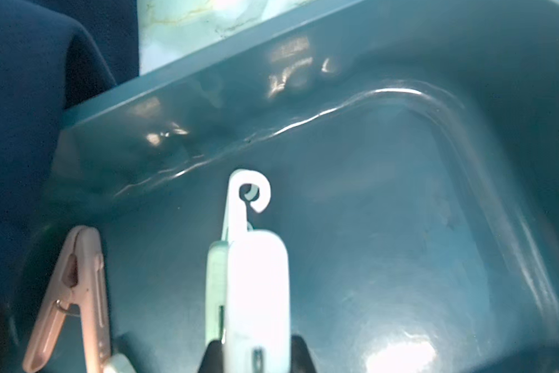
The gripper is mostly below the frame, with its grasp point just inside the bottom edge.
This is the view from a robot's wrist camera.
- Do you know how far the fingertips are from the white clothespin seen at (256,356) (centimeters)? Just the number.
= 2.1
